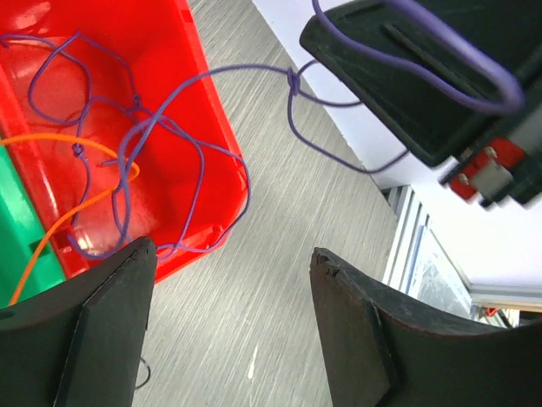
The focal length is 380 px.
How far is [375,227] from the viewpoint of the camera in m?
0.501

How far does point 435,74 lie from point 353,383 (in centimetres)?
9.9

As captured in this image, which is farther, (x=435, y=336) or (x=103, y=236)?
(x=103, y=236)

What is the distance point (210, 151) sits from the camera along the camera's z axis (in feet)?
0.754

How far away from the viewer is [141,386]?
24.8 cm

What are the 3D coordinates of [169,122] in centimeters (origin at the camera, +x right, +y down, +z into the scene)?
(-6.6, -5.3, 23.8)

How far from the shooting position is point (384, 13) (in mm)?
135

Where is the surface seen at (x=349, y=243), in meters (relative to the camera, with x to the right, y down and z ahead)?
(0.092, 0.047, 0.452)

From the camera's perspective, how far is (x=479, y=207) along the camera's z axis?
1.855ft

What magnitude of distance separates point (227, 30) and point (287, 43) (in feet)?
0.280

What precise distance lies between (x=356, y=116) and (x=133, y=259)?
1.394ft

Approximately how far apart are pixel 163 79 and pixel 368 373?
0.206 m

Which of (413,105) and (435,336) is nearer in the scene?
(435,336)

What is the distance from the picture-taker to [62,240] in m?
0.150

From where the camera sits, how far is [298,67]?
16.39 inches

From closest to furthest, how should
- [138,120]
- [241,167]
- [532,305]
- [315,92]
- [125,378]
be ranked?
[125,378] → [241,167] → [138,120] → [315,92] → [532,305]

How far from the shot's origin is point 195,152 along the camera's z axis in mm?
238

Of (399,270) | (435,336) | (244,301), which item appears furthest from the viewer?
(399,270)

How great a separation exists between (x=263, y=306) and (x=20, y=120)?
0.830 feet

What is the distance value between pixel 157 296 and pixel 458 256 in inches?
22.66

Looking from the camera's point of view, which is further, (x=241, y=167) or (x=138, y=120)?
(x=138, y=120)

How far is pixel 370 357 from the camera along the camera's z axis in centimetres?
8.7

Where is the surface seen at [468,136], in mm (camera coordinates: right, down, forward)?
(60, -21, 120)
